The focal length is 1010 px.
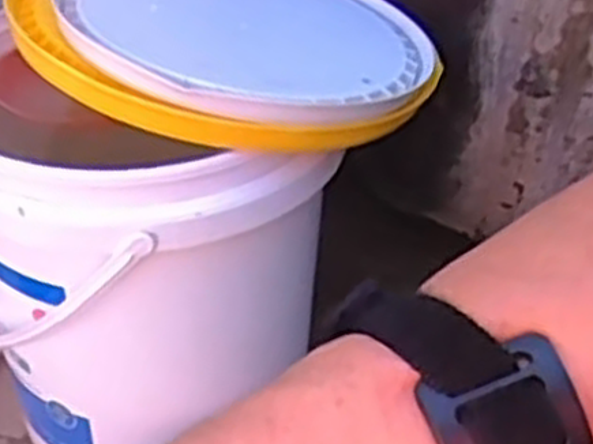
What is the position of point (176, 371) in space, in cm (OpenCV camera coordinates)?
(-9.1, 11.3, 75.2)

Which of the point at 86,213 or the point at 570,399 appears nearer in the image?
the point at 570,399

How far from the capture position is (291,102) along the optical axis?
1.996 feet

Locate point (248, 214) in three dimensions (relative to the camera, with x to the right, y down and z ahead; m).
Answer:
(-0.031, -0.005, 0.643)

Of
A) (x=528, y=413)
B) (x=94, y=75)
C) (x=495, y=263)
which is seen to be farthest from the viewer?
(x=94, y=75)

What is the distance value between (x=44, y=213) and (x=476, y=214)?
542 millimetres

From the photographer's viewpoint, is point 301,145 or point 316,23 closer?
point 301,145

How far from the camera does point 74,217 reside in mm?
618

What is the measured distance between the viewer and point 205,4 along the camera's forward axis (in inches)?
27.83

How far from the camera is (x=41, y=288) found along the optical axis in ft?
2.23

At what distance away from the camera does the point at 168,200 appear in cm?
61.9

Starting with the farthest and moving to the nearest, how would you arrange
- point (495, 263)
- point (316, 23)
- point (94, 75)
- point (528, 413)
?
point (316, 23)
point (94, 75)
point (495, 263)
point (528, 413)

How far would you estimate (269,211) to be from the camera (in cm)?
65.2

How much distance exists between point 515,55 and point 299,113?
0.28m

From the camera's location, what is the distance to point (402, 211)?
109.8cm

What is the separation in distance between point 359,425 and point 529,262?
63mm

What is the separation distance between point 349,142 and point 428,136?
0.34 metres

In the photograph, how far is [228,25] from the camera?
69.3 centimetres

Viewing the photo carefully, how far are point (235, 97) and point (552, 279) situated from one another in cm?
35.9

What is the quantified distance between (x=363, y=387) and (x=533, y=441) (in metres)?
0.04

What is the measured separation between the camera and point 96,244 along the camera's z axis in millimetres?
623

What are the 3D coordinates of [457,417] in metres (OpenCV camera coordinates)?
(0.039, 0.047, 0.243)

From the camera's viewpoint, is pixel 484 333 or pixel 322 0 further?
pixel 322 0
